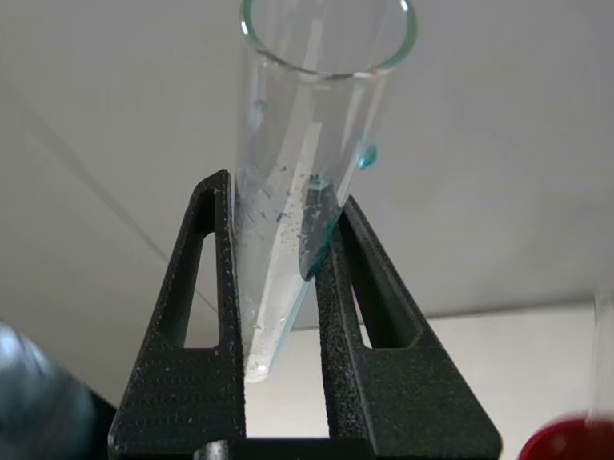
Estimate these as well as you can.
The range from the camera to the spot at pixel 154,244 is 505mm.
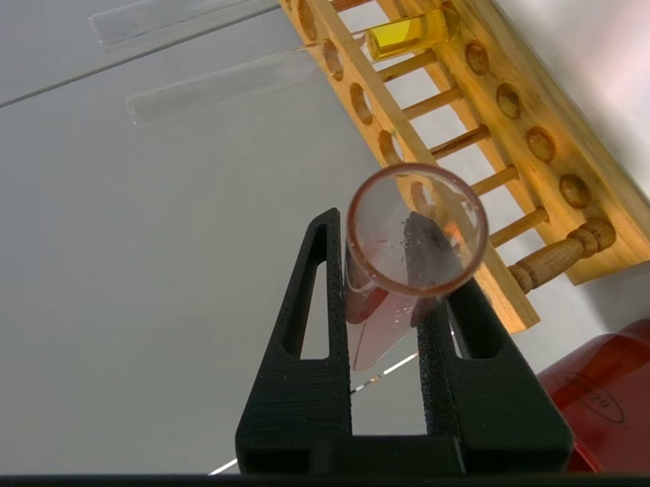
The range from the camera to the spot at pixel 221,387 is 380mm.
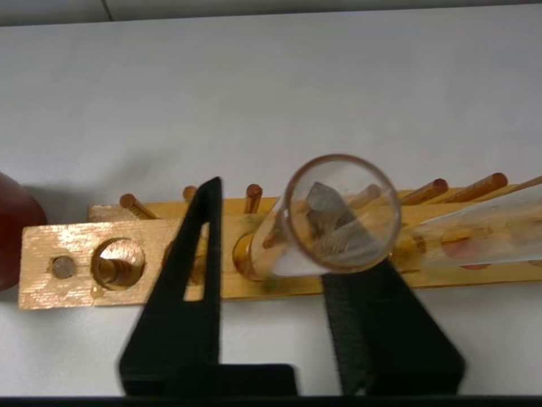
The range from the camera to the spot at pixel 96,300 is 145mm.
